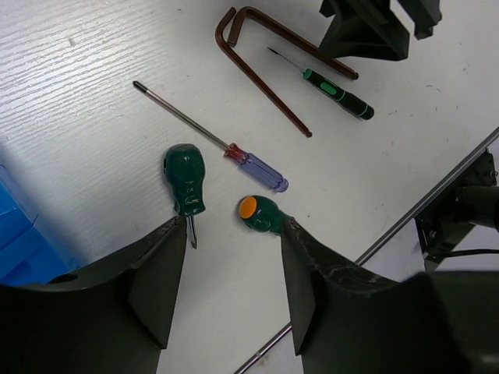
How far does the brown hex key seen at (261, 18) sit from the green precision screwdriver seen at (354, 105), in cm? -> about 13.8 cm
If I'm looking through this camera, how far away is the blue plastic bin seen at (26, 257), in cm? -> about 17.9 cm
